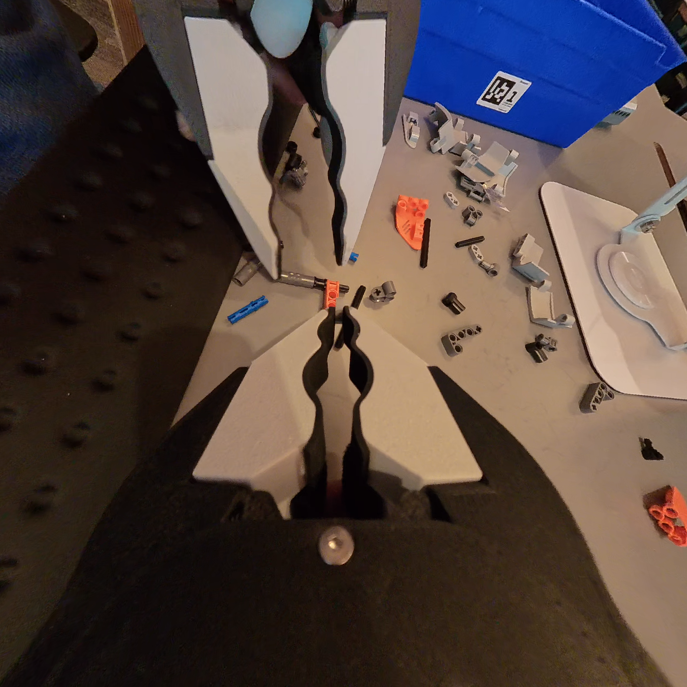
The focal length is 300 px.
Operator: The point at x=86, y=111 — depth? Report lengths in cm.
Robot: 15.3 cm
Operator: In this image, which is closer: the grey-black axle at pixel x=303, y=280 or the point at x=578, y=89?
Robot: the grey-black axle at pixel x=303, y=280
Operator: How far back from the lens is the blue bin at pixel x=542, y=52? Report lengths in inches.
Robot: 10.1 in
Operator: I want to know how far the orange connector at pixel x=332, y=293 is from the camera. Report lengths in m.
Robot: 0.184 m
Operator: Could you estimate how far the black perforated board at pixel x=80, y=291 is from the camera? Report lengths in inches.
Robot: 4.9 in
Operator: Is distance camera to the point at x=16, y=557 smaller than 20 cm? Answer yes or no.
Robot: yes
